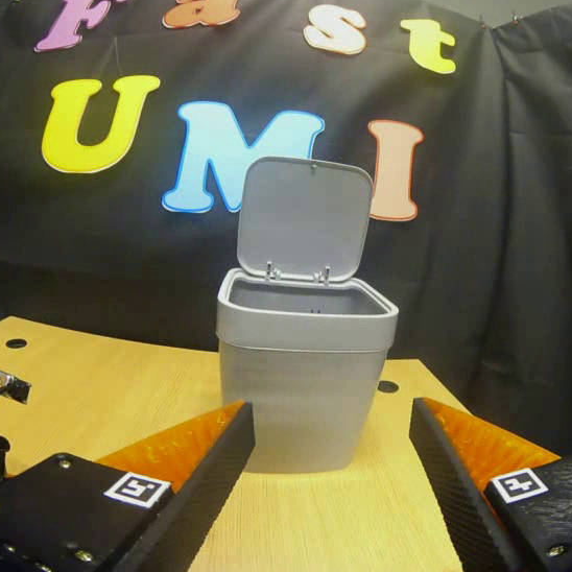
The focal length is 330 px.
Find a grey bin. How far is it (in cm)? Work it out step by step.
Location: (307, 324)
Edges: (217, 311), (396, 322)
Size in pixels = sqrt((396 - 217)^2 + (322 - 311)^2) = 179 px
Real size: about 19.2 cm
Distance from the camera = focal length * real size / size in pixels = 330 * 19.2 / 179 = 35.4 cm
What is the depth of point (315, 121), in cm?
75.9
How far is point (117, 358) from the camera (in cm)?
58.4
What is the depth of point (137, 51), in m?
0.593
